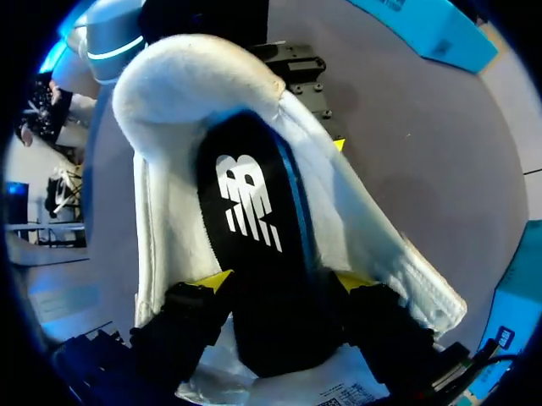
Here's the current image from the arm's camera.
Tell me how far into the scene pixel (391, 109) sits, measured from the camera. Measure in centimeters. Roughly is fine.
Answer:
From the lens, pixel (391, 109) is about 13 cm away.
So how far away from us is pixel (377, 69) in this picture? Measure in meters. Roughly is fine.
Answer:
Measured from the camera, pixel (377, 69) is 0.14 m away.
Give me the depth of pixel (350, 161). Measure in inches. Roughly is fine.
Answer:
In this image, the depth of pixel (350, 161) is roughly 5 in.
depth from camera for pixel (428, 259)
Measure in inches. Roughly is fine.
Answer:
In this image, the depth of pixel (428, 259) is roughly 5 in.
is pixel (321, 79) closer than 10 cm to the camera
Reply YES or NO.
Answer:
NO
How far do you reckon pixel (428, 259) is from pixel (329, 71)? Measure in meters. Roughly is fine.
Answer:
The direct distance between pixel (428, 259) and pixel (329, 71) works out to 0.21 m.
